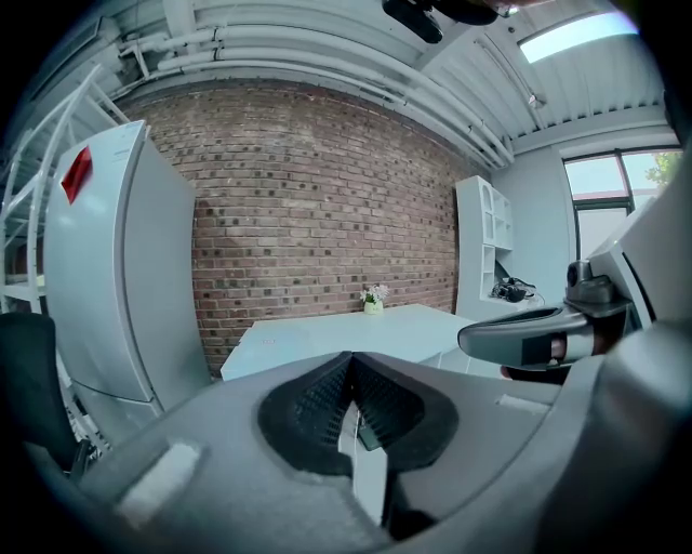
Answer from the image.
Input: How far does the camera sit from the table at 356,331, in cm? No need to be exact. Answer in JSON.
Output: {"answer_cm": 78}
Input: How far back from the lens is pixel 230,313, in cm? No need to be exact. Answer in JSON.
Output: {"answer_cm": 80}
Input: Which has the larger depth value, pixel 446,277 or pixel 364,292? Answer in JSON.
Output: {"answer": "pixel 446,277"}
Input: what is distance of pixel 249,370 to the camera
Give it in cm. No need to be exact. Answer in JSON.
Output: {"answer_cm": 36}
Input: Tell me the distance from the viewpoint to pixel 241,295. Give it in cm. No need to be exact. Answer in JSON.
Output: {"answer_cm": 82}
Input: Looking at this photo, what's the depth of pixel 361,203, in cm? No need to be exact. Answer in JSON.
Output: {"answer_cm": 105}
